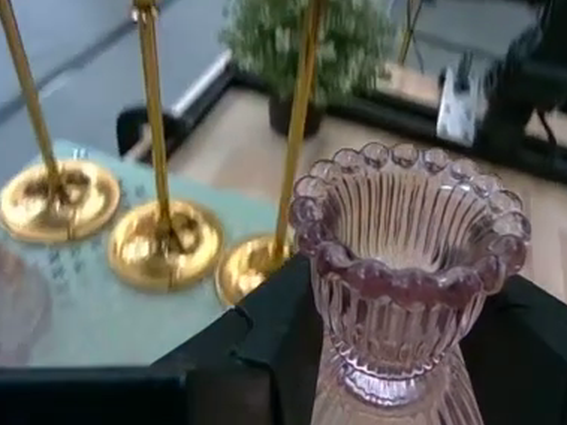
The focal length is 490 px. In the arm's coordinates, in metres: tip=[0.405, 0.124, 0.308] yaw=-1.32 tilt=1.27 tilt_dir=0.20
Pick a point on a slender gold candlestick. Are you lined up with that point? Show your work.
Slender gold candlestick: at (60, 196)
Spot straight below the gripper: (389, 268)
Error right in the picture ≈ -0.163 m
Error up in the picture ≈ 0.149 m
Picture right, in the arm's axes = (cos(yaw), sin(yaw)) = (cos(-1.32), sin(-1.32)) = (0.248, -0.969)
Picture up, in the arm's axes = (-sin(yaw), cos(yaw)) = (0.969, 0.248)
Move = error right × picture right + error up × picture up = -0.163 × (0.248, -0.969) + 0.149 × (0.969, 0.248) = (0.104, 0.195) m
Goal = tip + move = (0.405, 0.124) + (0.104, 0.195) = (0.509, 0.319) m
Distance to move = √(0.104² + 0.195²) = 0.221 m
Lined up (within 0.02 m)? 0.221 ≥ 0.02, so no
